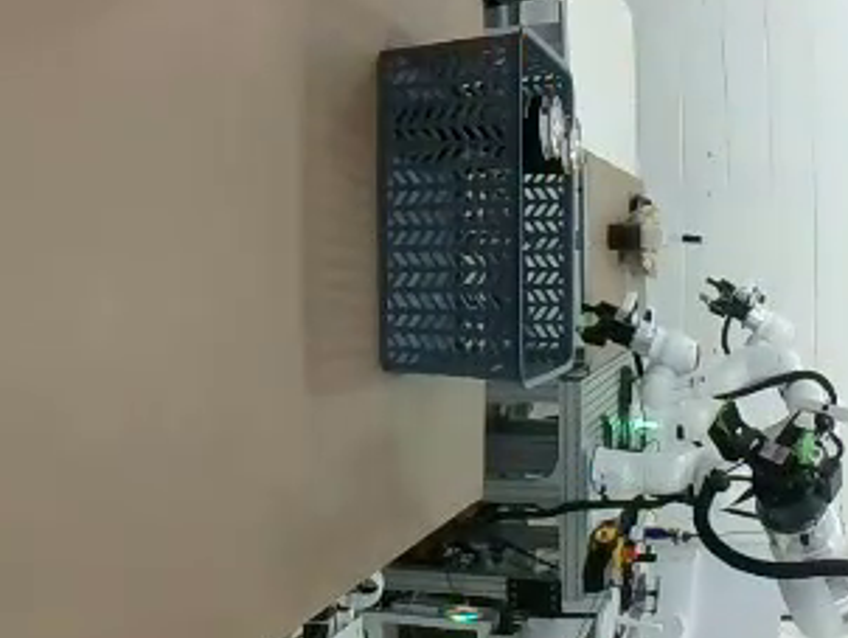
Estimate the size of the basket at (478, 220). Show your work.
Real span ≈ 27.5 cm
Opposite edges: (476, 41), (479, 378)
Span in the image = √((479 − 476)² + (378 − 41)²) = 337 px
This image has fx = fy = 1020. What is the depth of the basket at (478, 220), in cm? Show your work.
Distance from the camera = focal length × real span / span in the image = 1020 × 27.5 / 337 = 83.2 cm
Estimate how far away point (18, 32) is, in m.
0.419
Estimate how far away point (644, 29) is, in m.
4.196
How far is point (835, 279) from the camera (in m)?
4.027
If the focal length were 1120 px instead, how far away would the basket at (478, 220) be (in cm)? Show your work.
Distance from the camera = focal length × real span / span in the image = 1120 × 27.5 / 337 = 91.4 cm
